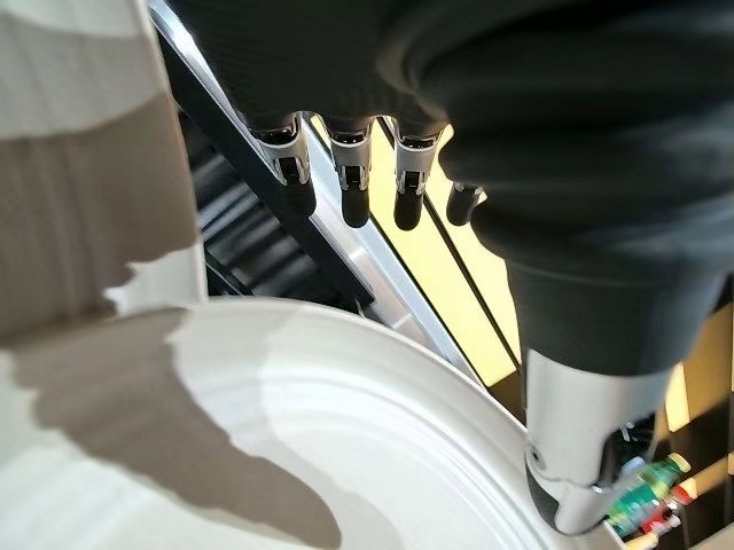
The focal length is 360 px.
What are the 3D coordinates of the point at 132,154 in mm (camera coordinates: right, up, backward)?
(-91, 53, -135)

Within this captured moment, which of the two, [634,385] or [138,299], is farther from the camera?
[138,299]

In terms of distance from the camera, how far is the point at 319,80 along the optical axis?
2.68 inches

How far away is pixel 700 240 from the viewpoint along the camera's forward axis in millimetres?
46

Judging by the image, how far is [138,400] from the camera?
110 mm

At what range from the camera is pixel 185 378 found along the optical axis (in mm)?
117

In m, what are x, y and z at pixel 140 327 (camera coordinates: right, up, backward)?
(-0.076, -0.010, -0.116)

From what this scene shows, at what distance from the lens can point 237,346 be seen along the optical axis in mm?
125

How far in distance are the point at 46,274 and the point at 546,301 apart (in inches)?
5.94

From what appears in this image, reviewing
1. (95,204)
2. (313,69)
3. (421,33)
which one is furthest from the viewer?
(95,204)

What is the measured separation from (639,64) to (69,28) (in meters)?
0.168

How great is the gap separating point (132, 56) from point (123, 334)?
10.1 centimetres

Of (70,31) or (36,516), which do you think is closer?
(36,516)

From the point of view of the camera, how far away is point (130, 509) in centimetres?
9.7

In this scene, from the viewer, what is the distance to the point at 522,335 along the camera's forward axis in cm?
7.3

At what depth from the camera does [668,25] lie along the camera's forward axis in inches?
1.24

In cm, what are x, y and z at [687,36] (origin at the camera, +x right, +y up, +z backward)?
(2.8, 2.4, -3.2)

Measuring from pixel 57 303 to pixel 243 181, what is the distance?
0.287 ft

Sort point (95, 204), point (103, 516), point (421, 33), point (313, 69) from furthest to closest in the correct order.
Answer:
point (95, 204) → point (103, 516) → point (313, 69) → point (421, 33)

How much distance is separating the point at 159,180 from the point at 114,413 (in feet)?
0.295

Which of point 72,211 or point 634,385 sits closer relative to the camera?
point 634,385

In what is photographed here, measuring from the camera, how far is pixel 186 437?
11.3 cm
